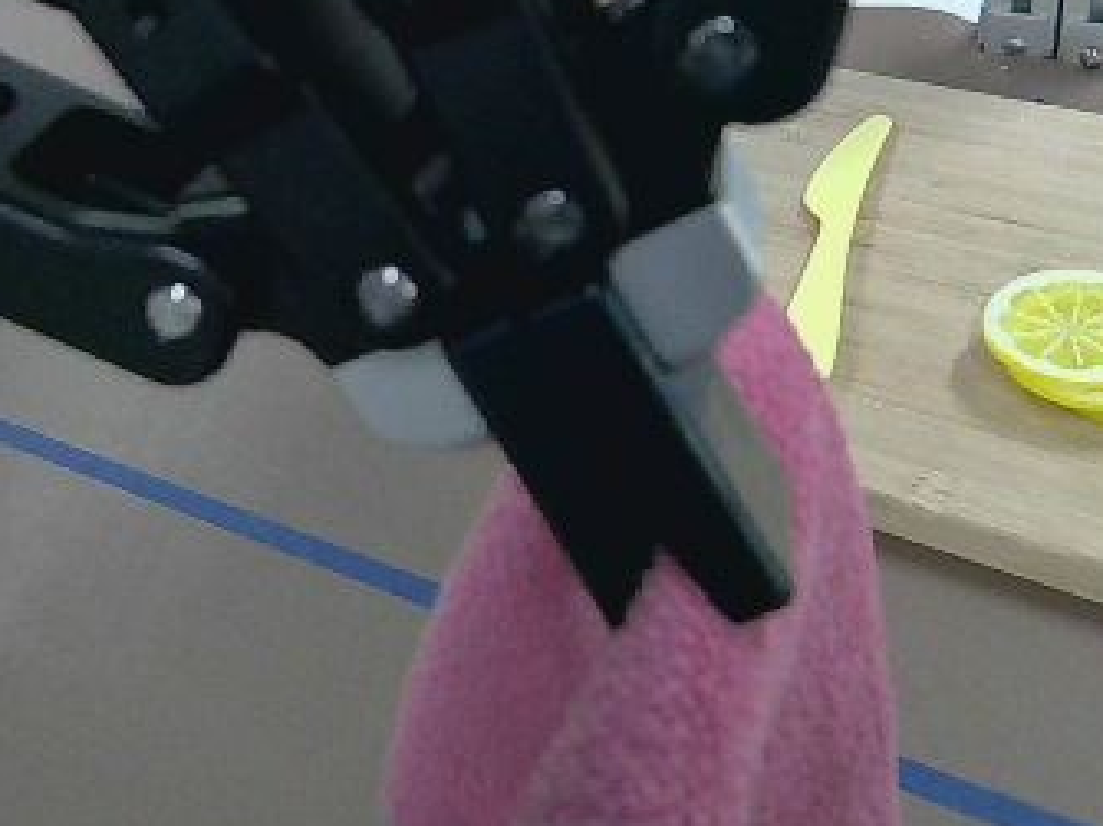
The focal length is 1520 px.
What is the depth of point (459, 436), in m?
0.137
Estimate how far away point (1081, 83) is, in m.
0.668
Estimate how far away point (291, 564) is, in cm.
52.7
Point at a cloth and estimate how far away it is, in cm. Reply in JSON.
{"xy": [663, 804], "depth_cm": 14.8}
